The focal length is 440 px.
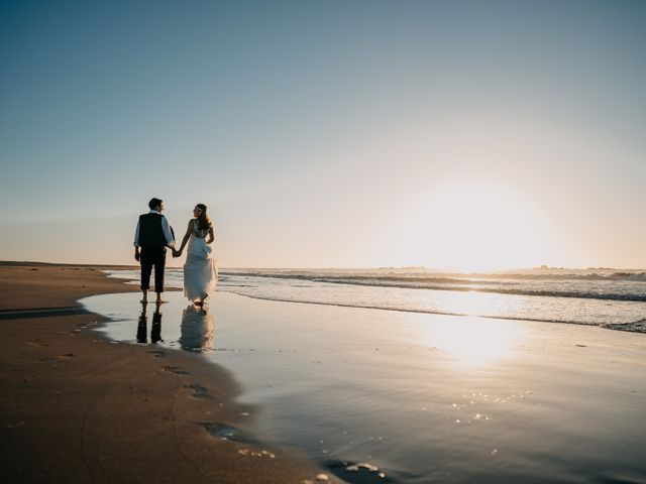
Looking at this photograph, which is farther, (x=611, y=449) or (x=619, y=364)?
(x=619, y=364)

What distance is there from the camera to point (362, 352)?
5.37m

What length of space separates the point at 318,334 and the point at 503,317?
541 centimetres

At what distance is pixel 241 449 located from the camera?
2371mm

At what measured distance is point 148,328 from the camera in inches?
264

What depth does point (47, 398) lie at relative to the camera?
9.71ft

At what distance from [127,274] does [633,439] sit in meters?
40.0

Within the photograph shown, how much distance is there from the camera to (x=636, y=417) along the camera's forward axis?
3.14 meters

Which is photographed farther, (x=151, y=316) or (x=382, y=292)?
(x=382, y=292)

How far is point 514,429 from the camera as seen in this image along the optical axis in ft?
9.21

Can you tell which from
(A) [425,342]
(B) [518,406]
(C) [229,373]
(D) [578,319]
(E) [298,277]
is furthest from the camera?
(E) [298,277]

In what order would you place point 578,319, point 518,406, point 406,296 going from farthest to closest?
point 406,296, point 578,319, point 518,406

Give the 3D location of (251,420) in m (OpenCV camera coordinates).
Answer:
(-0.46, 1.15, 2.85)

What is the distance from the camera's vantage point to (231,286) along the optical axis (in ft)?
70.6

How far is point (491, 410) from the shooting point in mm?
3166

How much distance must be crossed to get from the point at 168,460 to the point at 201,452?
0.59 feet

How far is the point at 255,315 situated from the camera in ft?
29.7

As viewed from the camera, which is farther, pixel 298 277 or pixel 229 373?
pixel 298 277

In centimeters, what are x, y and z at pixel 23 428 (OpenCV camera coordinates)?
(-163, 101, 241)

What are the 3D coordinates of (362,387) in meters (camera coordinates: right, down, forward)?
(0.34, 1.23, 3.73)

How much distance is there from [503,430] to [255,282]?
24.3 m

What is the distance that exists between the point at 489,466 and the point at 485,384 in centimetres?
177

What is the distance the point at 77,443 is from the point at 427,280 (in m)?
32.0
